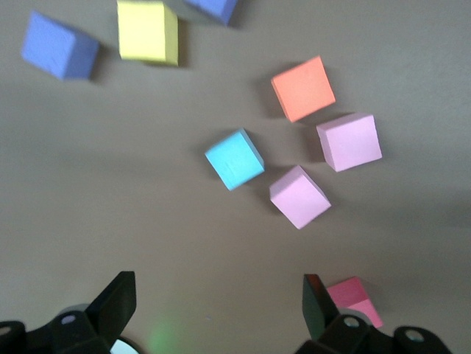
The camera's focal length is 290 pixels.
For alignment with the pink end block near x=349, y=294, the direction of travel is right.
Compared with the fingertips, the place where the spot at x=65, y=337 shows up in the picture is lower.
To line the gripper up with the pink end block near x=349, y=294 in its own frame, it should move 19.7 cm to the right and 15.7 cm down.
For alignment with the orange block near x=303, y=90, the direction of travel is right.
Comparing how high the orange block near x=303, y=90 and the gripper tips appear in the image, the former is higher.
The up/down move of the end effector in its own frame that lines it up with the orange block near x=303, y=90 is 15.8 cm up.
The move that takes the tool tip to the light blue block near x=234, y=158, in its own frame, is 0.5 cm to the right, 7.2 cm up and 23.9 cm forward.
